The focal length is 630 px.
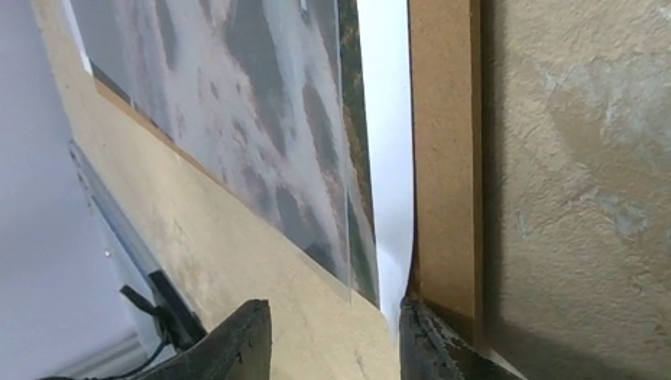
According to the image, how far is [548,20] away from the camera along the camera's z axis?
96 mm

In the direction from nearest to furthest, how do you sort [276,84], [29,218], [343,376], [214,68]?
[276,84]
[214,68]
[343,376]
[29,218]

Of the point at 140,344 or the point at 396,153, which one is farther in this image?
the point at 140,344

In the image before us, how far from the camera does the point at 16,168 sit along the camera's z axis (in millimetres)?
579

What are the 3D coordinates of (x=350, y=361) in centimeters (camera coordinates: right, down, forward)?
(0.5, 6.0, 21.6)

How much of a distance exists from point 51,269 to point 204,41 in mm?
534

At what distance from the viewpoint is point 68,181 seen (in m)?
0.619

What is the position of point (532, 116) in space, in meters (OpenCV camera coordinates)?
(0.033, -0.012, 0.106)

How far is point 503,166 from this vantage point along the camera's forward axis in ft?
0.381

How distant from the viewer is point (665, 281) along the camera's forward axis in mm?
95

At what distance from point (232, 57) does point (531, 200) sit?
4.35 inches

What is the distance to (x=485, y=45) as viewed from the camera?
109 millimetres

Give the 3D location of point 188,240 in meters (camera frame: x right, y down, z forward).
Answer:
(-0.081, 0.028, 0.348)

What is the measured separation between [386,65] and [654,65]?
0.054 m

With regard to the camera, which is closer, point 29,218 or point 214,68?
point 214,68

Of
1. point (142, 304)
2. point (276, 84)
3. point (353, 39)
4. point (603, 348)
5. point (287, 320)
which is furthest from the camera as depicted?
point (142, 304)

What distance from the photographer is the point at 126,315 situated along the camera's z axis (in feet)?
2.465

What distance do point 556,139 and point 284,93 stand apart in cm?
8.5

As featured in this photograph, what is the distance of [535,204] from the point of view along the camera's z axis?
0.113 meters

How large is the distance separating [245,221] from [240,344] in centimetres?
14.6

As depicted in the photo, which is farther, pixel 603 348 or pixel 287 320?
pixel 287 320

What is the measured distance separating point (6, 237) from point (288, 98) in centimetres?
54.1

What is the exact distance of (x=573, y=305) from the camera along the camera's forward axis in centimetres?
11.4
